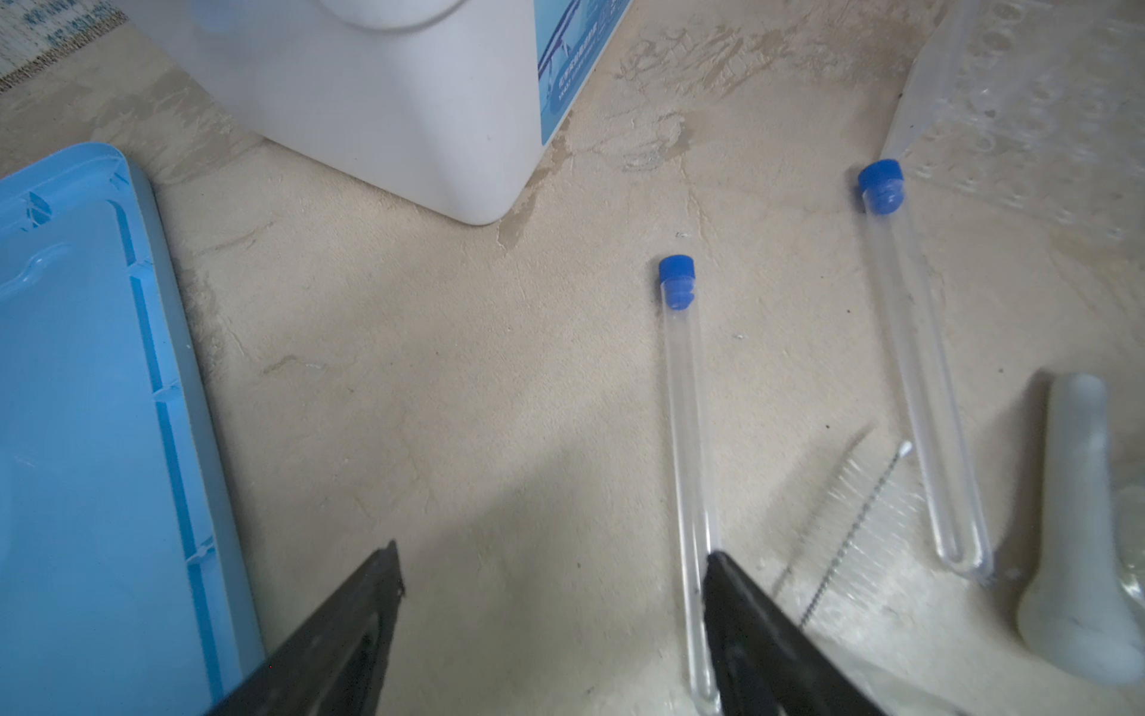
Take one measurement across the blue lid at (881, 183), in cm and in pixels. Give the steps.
Physical size: about 2.3 cm
Endpoints: (875, 162), (891, 212)
Size in pixels = sqrt((891 - 875)^2 + (212 - 162)^2) = 52 px
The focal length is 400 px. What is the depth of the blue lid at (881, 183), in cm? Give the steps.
Distance = focal length * physical size / size in pixels = 400 * 2.3 / 52 = 17.7 cm
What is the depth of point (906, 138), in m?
0.200
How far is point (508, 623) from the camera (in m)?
0.152
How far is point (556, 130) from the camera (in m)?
0.209
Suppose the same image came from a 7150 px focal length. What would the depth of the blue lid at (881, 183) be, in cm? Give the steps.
Distance = focal length * physical size / size in pixels = 7150 * 2.3 / 52 = 316.2 cm
